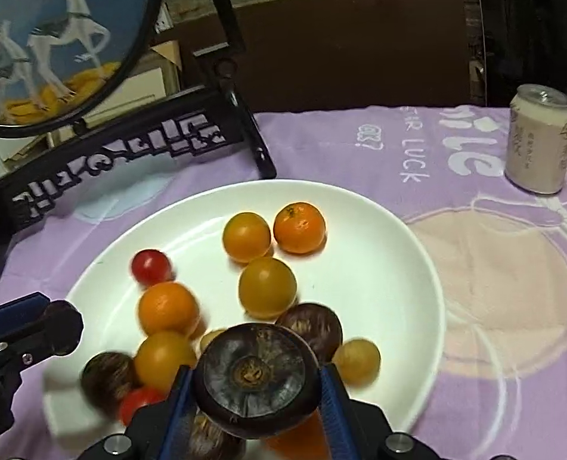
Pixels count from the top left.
Operator: Depth estimate for the spot at pixel (402, 273), please. Use a full sentence.
Robot: The distance from the camera to the spot at pixel (402, 273) is 221 mm.
Operator: The spot at pixel (214, 221) is how far from the camera? Use a full sentence.
Robot: The range from the camera to the spot at pixel (214, 221) is 309 mm.
Operator: Which of the spot at pixel (392, 162) and the spot at pixel (126, 198) is the camera farther from? Use a full sentence.
Robot: Between the spot at pixel (392, 162) and the spot at pixel (126, 198), the object deeper in the scene is the spot at pixel (126, 198).
